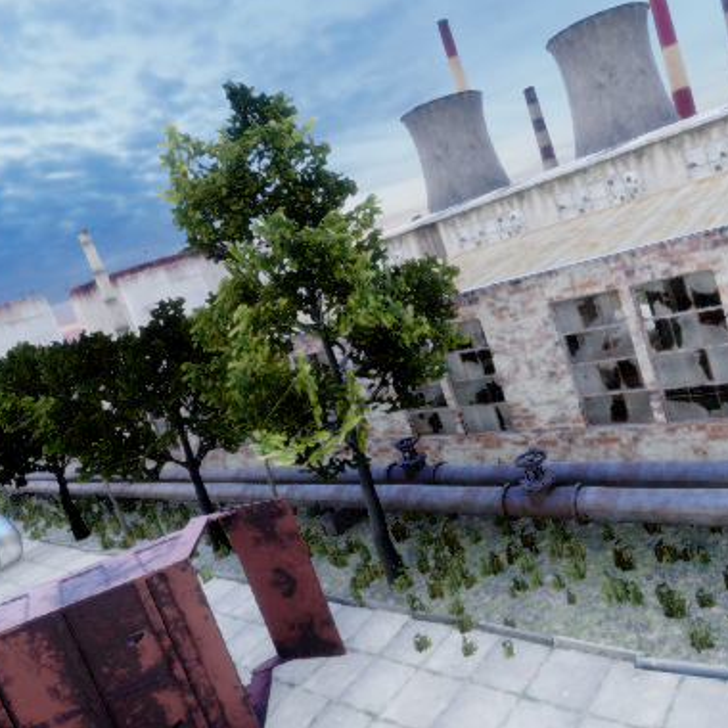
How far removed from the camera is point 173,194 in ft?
36.6

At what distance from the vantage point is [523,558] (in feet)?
37.6

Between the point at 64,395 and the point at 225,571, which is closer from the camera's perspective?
the point at 225,571

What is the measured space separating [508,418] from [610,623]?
9.00 meters

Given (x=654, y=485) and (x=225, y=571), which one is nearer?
(x=654, y=485)

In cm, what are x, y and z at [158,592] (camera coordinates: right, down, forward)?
(-286, 326, 965)

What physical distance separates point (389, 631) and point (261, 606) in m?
2.32

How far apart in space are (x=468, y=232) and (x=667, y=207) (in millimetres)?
31493

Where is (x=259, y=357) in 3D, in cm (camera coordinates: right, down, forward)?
(-185, -16, 1190)

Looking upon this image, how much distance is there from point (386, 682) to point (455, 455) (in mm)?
7875

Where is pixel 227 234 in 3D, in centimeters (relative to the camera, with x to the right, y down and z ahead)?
(-255, -253, 1233)

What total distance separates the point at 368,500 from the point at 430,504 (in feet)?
5.39

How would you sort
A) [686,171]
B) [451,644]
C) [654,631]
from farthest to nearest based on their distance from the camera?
1. [686,171]
2. [451,644]
3. [654,631]

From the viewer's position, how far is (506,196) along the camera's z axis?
37.9 meters

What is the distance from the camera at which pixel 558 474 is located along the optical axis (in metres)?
12.1

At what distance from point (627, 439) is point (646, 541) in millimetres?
2995

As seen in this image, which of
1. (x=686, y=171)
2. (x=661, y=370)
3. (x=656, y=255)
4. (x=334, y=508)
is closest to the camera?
(x=656, y=255)

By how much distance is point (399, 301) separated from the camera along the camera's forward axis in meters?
11.6

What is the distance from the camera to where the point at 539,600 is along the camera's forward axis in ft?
34.2

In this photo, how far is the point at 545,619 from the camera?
9889mm

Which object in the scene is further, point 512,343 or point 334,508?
point 334,508

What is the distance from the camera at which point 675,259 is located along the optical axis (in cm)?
1105

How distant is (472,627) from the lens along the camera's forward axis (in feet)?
34.3
